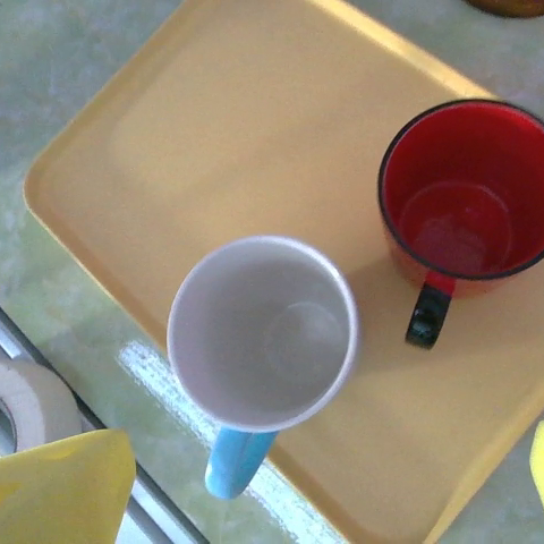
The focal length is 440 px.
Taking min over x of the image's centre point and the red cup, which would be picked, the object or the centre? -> the centre
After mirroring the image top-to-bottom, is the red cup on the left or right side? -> right
